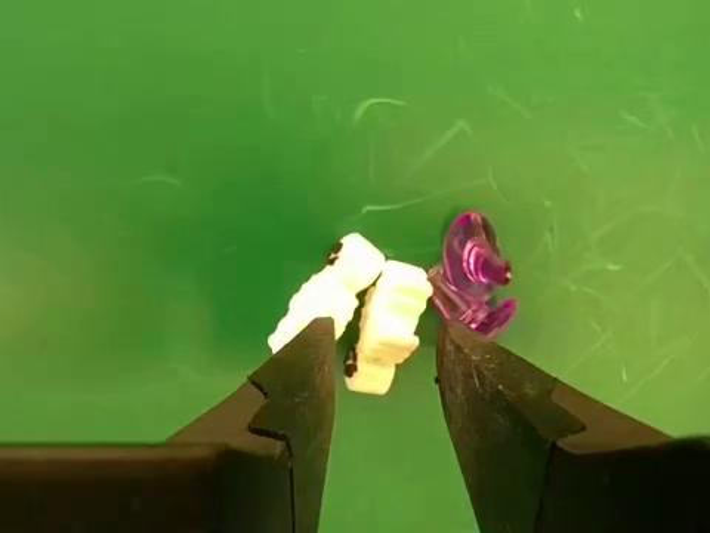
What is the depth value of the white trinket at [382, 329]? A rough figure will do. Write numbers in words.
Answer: Five inches.
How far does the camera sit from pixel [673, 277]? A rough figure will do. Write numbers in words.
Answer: Five inches.
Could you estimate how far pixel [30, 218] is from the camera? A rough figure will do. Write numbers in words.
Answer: Four inches.
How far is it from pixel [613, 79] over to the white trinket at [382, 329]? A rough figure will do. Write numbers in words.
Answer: Three inches.
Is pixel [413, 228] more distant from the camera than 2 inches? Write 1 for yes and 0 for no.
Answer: 1
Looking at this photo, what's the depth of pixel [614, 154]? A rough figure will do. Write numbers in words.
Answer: Five inches.
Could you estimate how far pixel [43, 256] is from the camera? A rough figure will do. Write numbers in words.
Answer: Five inches.
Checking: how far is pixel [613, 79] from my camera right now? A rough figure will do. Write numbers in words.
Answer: Five inches.
